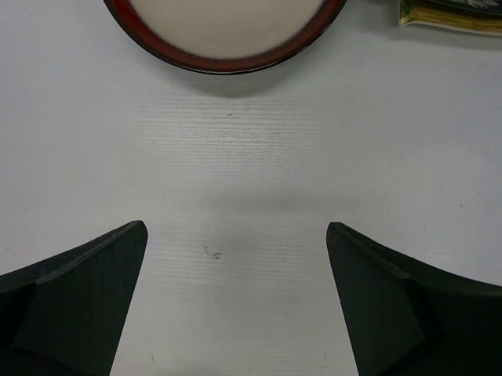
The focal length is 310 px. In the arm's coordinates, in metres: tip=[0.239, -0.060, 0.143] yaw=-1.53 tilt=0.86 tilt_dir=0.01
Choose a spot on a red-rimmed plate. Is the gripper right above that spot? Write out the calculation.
Red-rimmed plate: at (227, 23)
Spot straight below the gripper: (237, 208)
Gap right in the picture ≈ -0.009 m
Gap up in the picture ≈ 0.158 m
Picture right, in the arm's axes = (cos(yaw), sin(yaw)) = (cos(-1.53), sin(-1.53)) = (0.041, -0.999)
Picture up, in the arm's axes = (-sin(yaw), cos(yaw)) = (0.999, 0.041)
Move = gap right * picture right + gap up * picture up = -0.009 * (0.041, -0.999) + 0.158 * (0.999, 0.041) = (0.157, 0.015) m
New position = tip + move = (0.239, -0.060) + (0.157, 0.015) = (0.396, -0.045) m
Distance to move = sqrt(0.157^2 + 0.015^2) = 0.158 m
Lined up (within 0.02 m)? 0.158 >= 0.02, so no
